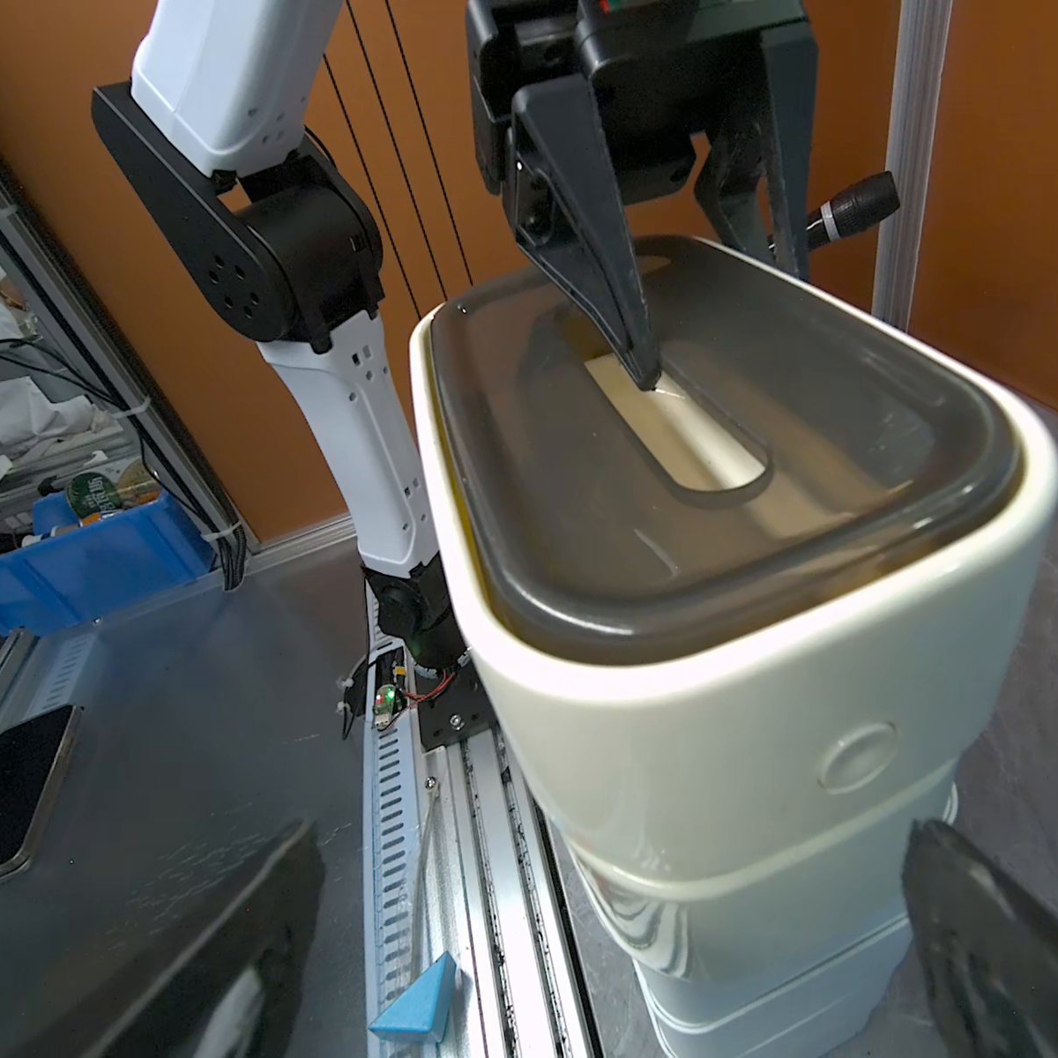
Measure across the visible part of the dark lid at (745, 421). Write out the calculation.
Real size ≈ 10.5 cm
Opposite edges: (461, 505), (941, 365)
Apparent size = √((941 − 461)² + (505 − 365)²) = 500 px
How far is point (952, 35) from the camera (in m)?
0.721
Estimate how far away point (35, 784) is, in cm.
55.3
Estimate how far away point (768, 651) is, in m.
0.085
